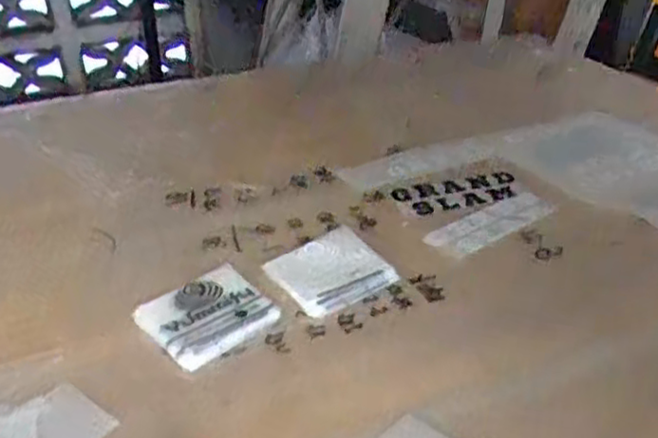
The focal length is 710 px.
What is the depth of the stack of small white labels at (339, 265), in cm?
39.8
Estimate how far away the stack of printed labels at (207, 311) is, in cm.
36.6
